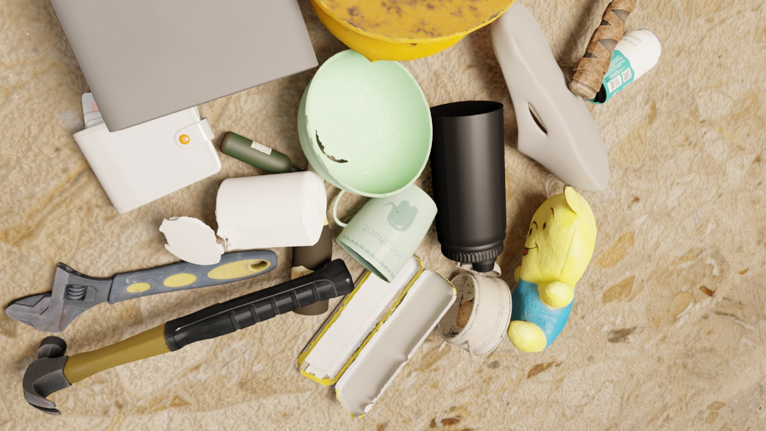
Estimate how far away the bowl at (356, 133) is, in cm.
57.7
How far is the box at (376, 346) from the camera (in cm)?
69.3
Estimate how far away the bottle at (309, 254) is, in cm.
62.8
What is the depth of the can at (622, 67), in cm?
69.1
